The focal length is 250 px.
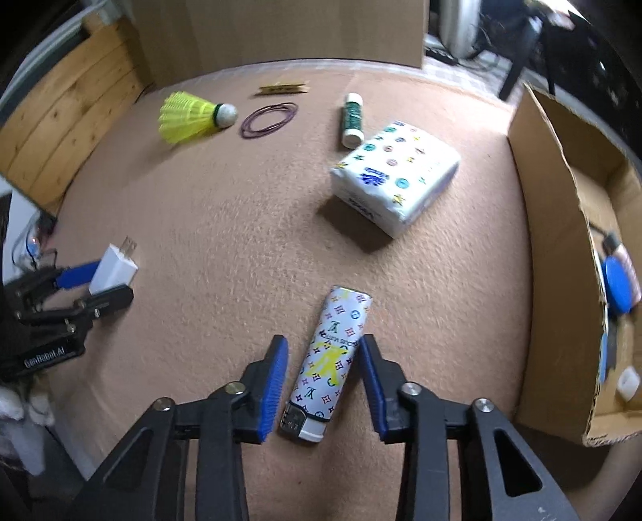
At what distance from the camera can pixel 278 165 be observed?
0.177 m

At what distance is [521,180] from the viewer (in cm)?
13.9

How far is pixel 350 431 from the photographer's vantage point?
0.111 metres

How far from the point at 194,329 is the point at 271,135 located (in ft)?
0.567

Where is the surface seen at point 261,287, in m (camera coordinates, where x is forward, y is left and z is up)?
(0.145, 0.036, -0.006)

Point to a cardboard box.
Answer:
[562,249]

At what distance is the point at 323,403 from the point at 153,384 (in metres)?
0.123

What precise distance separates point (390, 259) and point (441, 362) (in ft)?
0.214

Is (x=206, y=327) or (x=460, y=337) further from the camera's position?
(x=206, y=327)

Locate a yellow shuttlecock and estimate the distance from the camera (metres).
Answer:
(193, 118), 0.186 metres

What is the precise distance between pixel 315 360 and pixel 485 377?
3.78 inches

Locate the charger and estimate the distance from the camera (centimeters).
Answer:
(114,269), 14.5 centimeters

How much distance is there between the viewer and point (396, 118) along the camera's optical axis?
18.1 cm

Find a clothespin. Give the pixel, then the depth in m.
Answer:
(283, 88), 0.213 m

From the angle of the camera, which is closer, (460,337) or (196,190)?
(460,337)

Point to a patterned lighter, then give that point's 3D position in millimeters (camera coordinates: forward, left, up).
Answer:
(329, 363), at (115, -4, -41)

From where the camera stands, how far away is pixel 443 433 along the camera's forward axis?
0.176 ft

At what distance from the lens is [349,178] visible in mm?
130

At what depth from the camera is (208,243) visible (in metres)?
0.162

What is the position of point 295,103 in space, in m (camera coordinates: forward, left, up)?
(0.207, 0.028, 0.179)

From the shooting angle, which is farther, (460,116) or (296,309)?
(460,116)

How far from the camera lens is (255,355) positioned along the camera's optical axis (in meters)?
0.132

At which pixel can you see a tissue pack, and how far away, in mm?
[395,182], 123 mm
